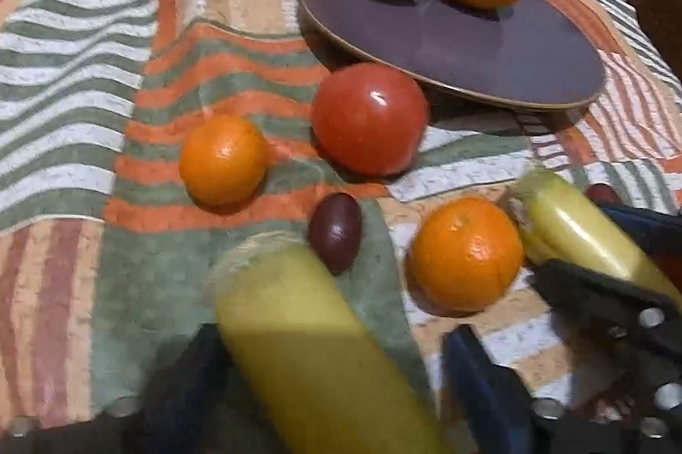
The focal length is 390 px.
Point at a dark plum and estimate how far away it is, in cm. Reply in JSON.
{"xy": [335, 231], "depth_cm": 12.4}
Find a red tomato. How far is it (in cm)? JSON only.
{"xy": [369, 118], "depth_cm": 13.5}
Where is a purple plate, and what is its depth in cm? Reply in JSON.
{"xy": [464, 45], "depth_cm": 19.8}
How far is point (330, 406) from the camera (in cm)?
8.3
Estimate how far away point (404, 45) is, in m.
0.188
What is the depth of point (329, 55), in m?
0.186
